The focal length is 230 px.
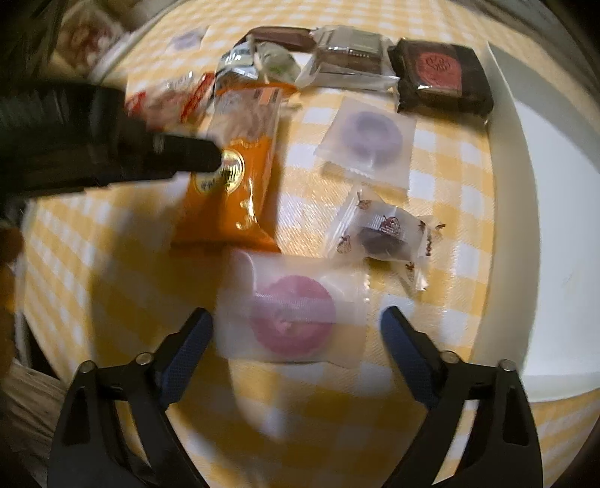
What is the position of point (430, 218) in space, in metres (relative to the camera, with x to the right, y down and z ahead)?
(0.078, -0.016, 0.116)

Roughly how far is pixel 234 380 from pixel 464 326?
138 millimetres

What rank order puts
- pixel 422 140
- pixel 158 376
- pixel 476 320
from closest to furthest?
pixel 158 376 → pixel 476 320 → pixel 422 140

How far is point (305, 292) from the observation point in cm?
11.2

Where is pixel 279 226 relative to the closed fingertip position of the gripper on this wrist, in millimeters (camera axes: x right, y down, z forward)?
(-10, -48, 2)

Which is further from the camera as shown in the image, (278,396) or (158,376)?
(278,396)

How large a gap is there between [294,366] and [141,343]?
0.347 feet

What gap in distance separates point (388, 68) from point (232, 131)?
0.400 feet

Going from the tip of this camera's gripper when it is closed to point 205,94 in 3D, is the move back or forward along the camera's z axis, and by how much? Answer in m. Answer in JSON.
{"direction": "forward", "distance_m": 0.022}

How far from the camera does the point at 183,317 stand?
0.123 metres

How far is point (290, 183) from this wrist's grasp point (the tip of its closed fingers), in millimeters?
75

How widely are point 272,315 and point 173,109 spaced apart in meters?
0.175

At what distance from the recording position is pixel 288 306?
0.110 metres

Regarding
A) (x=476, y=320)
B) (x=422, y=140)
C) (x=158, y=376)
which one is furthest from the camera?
(x=422, y=140)

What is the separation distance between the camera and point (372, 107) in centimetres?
13.9

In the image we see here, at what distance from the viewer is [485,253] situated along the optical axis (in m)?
0.106

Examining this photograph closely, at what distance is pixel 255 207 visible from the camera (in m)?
0.115

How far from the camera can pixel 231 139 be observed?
4.88 inches

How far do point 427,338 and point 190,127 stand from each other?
205 mm

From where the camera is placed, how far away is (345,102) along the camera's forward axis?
0.143 meters

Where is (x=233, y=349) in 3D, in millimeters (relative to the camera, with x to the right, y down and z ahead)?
(-33, 56, 114)

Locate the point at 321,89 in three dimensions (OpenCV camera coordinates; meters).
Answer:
(0.021, -0.120, 0.149)

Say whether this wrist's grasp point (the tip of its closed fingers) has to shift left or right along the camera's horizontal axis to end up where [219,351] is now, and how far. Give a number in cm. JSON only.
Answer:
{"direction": "left", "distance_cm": 4.4}

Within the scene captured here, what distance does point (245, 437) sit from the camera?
0.349ft

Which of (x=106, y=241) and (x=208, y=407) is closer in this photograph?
(x=208, y=407)

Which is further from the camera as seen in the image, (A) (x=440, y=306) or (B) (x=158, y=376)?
(A) (x=440, y=306)

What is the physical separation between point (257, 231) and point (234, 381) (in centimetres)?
8.8
